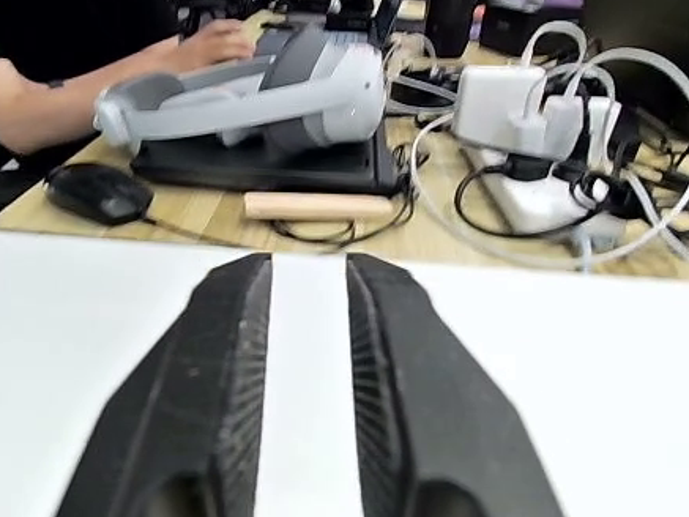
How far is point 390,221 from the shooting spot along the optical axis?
1.502 ft

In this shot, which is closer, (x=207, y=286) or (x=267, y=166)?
(x=207, y=286)

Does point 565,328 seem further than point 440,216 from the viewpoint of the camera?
No

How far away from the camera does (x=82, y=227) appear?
0.430 m

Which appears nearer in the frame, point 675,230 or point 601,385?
point 601,385

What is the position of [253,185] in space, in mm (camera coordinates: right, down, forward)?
(-94, -75, 480)

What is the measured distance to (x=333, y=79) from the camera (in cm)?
45.8

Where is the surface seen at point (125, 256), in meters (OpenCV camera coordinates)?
(-0.186, -0.002, 0.392)

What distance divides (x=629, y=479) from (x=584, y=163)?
301mm

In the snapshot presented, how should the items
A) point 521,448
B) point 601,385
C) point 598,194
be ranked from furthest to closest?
point 598,194 > point 601,385 > point 521,448

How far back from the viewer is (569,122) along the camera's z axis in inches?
17.75

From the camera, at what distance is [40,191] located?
19.24 inches

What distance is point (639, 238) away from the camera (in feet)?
1.425

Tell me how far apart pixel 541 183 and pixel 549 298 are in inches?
5.46

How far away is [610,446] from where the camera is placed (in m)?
0.266

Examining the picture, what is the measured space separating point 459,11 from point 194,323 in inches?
38.71

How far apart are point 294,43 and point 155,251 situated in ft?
0.831

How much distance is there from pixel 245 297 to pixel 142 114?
0.489m

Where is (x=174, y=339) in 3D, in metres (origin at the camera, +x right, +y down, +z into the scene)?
(-0.024, 0.011, 0.065)

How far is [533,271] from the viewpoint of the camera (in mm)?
404

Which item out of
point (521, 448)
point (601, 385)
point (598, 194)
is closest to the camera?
point (521, 448)

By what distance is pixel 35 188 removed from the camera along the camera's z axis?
0.496 metres

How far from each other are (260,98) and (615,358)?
1.186ft
